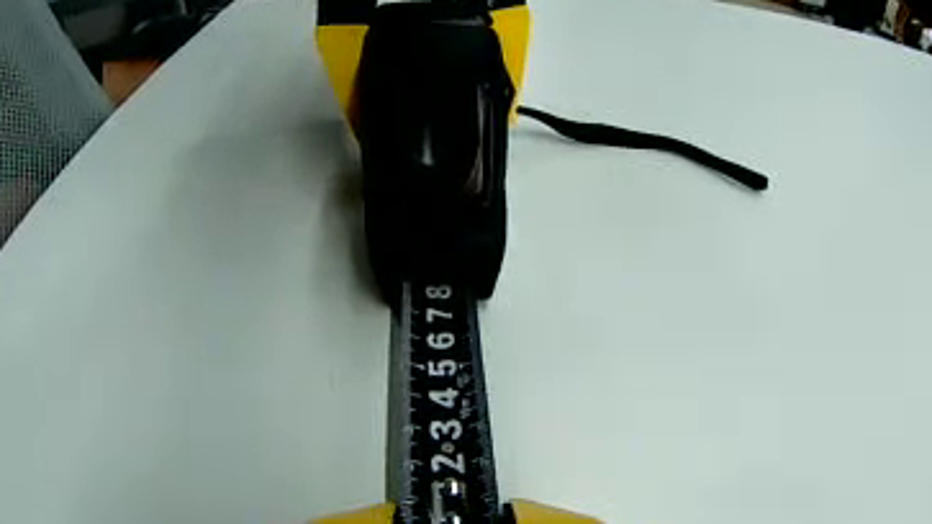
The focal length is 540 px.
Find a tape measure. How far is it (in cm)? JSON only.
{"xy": [448, 512], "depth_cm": 11.4}
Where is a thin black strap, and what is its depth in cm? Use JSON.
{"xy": [596, 134], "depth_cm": 26.1}
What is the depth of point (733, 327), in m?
0.173
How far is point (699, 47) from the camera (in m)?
0.394
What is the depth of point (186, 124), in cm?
27.9
